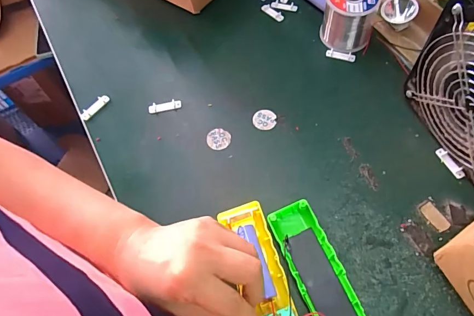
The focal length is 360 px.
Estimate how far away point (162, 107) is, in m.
0.419
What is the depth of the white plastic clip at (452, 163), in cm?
38.1
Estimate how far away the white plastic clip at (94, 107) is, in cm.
42.2
